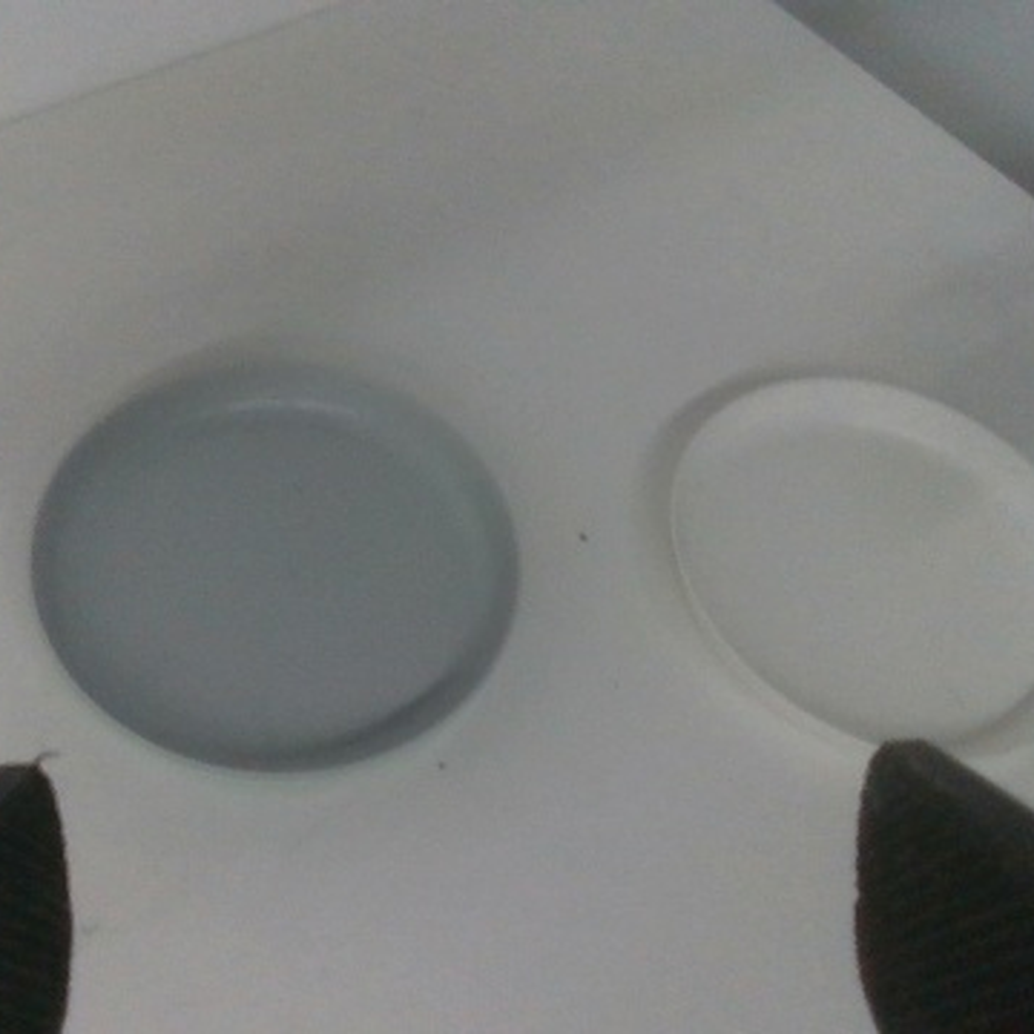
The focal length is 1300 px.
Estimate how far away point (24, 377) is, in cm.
57.8
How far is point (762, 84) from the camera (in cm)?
78.2
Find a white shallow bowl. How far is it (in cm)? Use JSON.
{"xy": [883, 561], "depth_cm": 57.4}
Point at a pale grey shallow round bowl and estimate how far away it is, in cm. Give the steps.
Pixel: (277, 561)
Endpoints: (33, 565), (515, 565)
Apparent span = 515 - 33 = 482 px
Real span ≈ 19.2 cm
Distance from the camera = focal length · real span / apparent span = 1300 · 19.2 / 482 = 51.8 cm
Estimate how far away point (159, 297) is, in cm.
62.3
